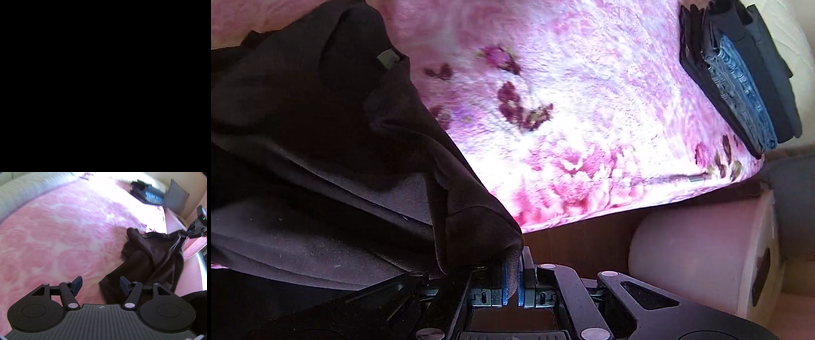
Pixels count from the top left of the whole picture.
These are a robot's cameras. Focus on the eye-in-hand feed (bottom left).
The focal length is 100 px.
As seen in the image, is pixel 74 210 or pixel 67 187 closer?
pixel 74 210

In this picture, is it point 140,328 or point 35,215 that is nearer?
point 140,328

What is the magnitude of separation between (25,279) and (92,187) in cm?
74.3

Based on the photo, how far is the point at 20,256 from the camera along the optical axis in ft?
0.724

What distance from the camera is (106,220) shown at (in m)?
0.410

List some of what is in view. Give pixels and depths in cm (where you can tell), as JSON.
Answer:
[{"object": "dark cloth", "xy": [152, 255]}, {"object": "bed", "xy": [64, 230], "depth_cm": 31.9}]

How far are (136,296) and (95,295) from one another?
0.592ft

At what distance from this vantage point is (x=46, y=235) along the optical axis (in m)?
0.288

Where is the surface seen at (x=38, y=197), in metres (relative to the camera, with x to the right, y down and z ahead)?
(-0.374, -0.348, 0.394)

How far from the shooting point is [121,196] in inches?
25.17

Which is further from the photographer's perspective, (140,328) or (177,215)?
(177,215)

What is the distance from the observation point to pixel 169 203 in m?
0.758

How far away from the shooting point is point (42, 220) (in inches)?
12.43

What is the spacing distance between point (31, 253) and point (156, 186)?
4.657ft

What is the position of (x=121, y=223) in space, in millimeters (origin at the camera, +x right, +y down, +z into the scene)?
(91, -161, 431)

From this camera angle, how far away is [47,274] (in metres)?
0.227

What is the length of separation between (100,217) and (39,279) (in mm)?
341

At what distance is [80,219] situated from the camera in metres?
0.369
